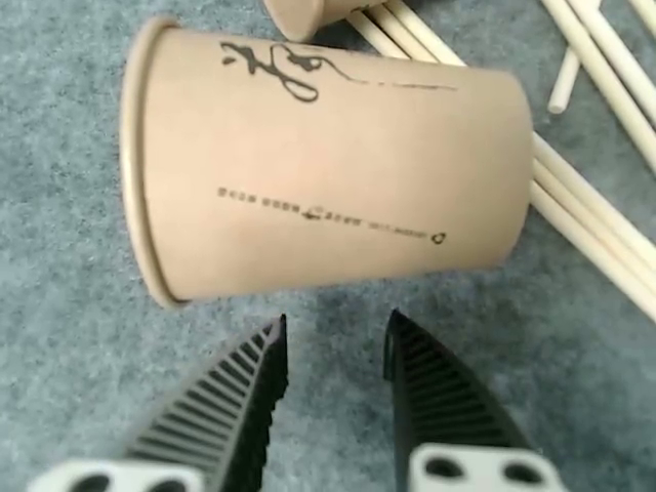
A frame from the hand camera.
How far is the brown paper cup at pixel (329,169) from me, looking through this camera? In cm, please. Leave out the unit. 9.1
What is the real-world size of the brown paper cup at pixel (329,169) at its longest? In cm, please. Leave out the unit. 8.3
Give your best guess for how wide the brown paper cup at pixel (329,169) is. In cm, please. Leave out the unit. 5.2
